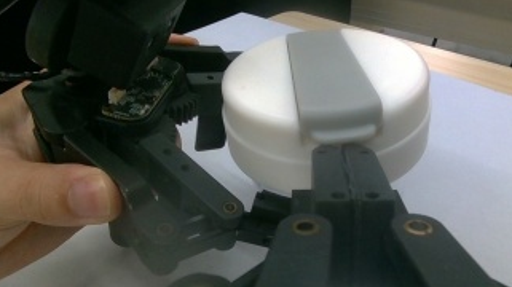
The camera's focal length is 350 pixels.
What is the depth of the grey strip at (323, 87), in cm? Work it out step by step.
Actual size ≈ 2.2 cm
Endpoints: (294, 92), (369, 80)
Apparent size = √((369 - 294)² + (92 - 80)²) = 76 px
Distance from the camera = focal length · actual size / apparent size = 350 · 2.2 / 76 = 10.1 cm
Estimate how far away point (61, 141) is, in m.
0.117
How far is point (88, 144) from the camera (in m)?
0.115
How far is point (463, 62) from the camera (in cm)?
41.9
